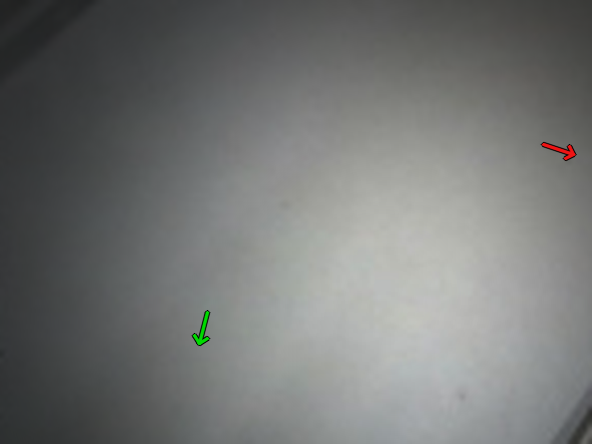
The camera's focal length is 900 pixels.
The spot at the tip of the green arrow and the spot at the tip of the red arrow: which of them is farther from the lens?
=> spot at the tip of the red arrow
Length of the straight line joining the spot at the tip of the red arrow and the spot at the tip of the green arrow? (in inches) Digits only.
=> 4.1
